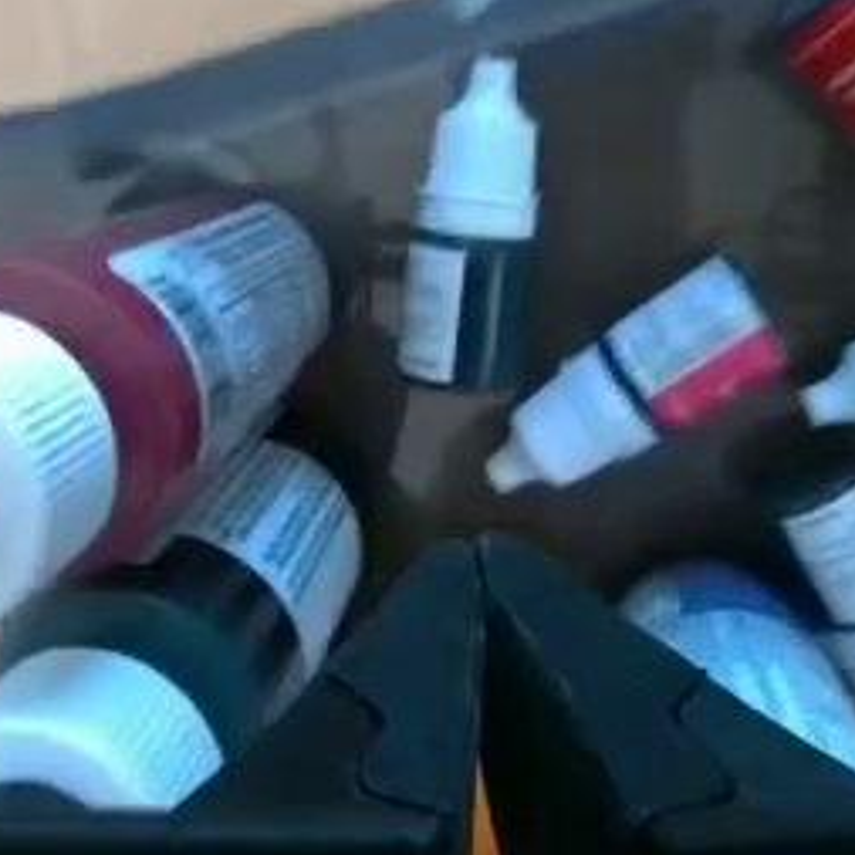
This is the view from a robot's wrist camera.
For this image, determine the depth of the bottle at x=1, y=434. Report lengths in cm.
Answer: Depth: 10.2 centimeters.
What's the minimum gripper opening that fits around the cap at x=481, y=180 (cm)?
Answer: 1.5 centimeters
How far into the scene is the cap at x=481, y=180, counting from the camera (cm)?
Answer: About 16.5 centimeters from the camera.
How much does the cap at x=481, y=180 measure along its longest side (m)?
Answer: Approximately 0.027 meters.
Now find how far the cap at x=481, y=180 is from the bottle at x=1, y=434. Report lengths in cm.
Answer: My estimate is 9.0 centimeters.
